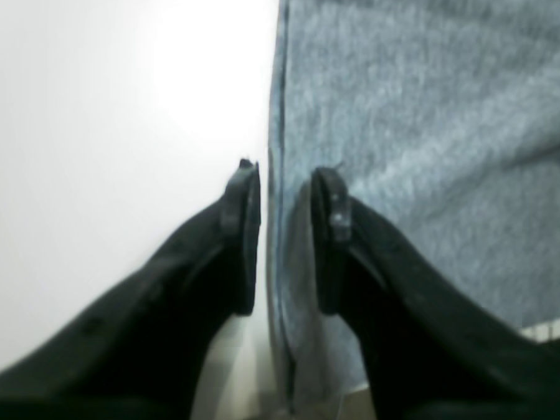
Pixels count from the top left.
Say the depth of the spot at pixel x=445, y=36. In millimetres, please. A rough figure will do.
118
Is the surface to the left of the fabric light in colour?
Yes, it is pale.
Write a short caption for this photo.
Gripper at a cloth's edge
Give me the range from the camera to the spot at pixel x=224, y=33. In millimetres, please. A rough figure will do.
117
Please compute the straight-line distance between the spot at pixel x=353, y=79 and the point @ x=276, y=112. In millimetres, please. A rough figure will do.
29
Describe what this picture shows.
Two dark gripper fingers are positioned on either side of the edge of a blue-grey cloth lying on a pale surface.
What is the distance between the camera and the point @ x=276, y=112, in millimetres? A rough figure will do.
116
